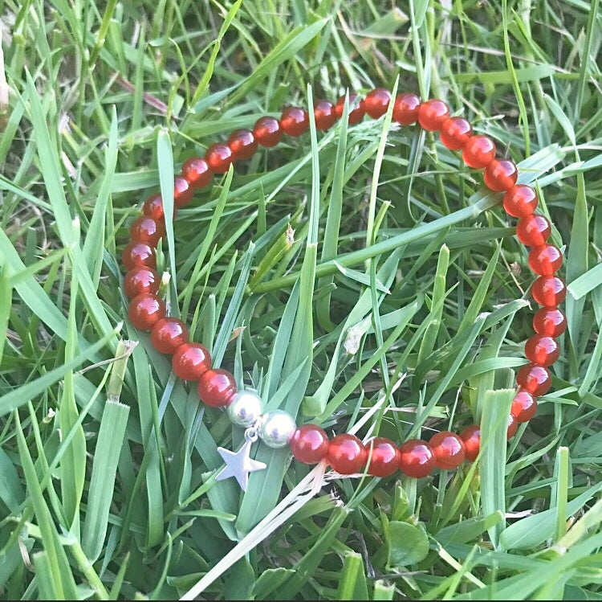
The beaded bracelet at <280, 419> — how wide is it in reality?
71 mm.

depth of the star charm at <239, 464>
149 mm.

